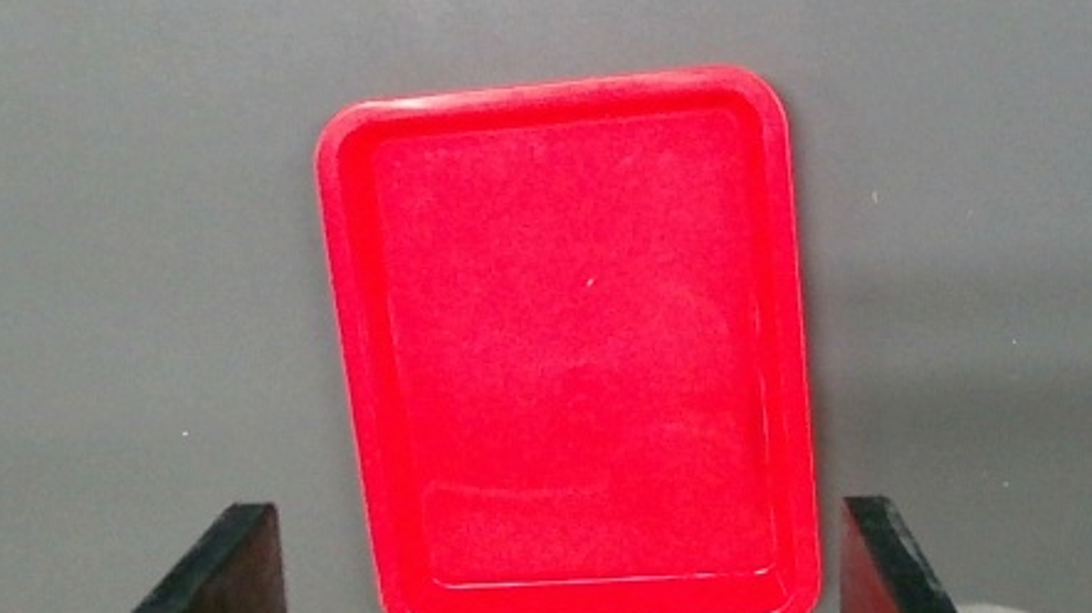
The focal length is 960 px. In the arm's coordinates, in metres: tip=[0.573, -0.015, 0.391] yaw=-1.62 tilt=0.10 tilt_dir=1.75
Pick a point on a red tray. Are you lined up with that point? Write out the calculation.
Red tray: at (564, 258)
Spot straight below the gripper: (676, 231)
Error right in the picture ≈ -0.066 m
Error up in the picture ≈ -0.015 m
Picture right, in the arm's axes = (cos(yaw), sin(yaw)) = (cos(-1.62), sin(-1.62)) = (-0.049, -0.999)
Picture up, in the arm's axes = (-sin(yaw), cos(yaw)) = (0.999, -0.049)
Move = error right × picture right + error up × picture up = -0.066 × (-0.049, -0.999) + (-0.015) × (0.999, -0.049) = (-0.012, 0.067) m
Target = tip + move = (0.573, -0.015) + (-0.012, 0.067) = (0.561, 0.052) m
Length of the move = √((-0.012)² + 0.067²) = 0.068 m
Lined up (within 0.02 m)? 0.068 ≥ 0.02, so no
